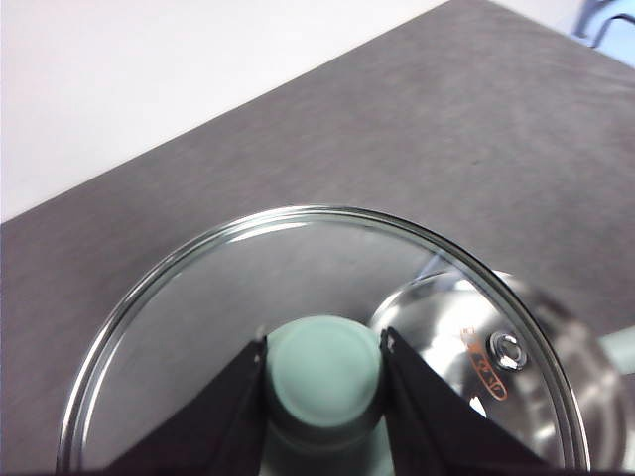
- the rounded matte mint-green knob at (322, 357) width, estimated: 2.5 cm
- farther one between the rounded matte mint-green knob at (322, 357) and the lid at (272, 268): the lid
